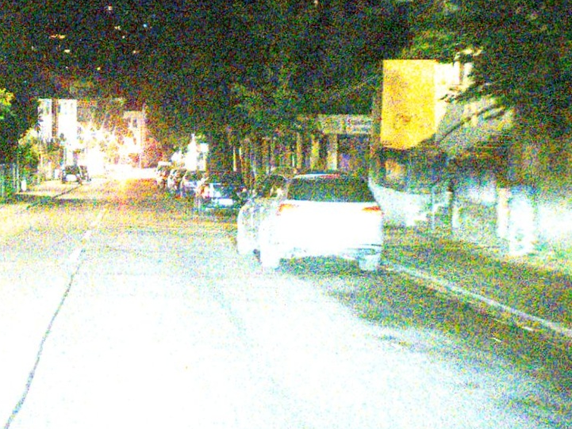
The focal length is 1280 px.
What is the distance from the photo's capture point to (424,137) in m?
32.6

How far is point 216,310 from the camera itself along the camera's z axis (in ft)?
44.4

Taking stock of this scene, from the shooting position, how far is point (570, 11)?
16360 millimetres

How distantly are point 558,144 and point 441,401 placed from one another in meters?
11.4

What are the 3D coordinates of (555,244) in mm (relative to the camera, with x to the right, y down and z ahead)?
(3963, 419, 19437)

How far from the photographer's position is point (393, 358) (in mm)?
10498

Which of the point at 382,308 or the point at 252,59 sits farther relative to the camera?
the point at 252,59

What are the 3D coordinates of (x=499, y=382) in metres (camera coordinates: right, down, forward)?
(1.54, 1.16, 9.56)

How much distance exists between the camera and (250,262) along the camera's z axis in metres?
20.2

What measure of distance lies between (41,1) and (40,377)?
41679 millimetres

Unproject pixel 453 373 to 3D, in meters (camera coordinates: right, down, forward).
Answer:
(1.25, 1.14, 9.89)

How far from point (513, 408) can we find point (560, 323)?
431 cm

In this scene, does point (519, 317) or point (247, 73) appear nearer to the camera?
point (519, 317)

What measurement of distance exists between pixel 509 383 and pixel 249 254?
1282cm

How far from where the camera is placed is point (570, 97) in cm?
1844

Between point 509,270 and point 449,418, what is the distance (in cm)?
993

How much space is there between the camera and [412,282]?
690 inches

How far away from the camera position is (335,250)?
19.0m

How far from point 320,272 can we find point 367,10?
4008cm

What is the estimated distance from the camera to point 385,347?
11109 millimetres
